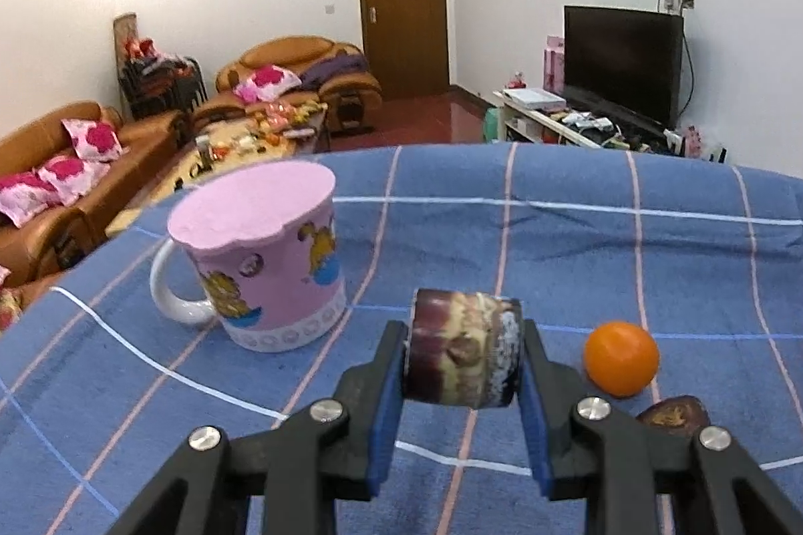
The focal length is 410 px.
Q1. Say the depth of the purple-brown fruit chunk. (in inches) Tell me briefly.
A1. From the lens, the purple-brown fruit chunk is about 3.9 in away.

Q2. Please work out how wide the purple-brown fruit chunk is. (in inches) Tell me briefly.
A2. The purple-brown fruit chunk has a width of 1.1 in.

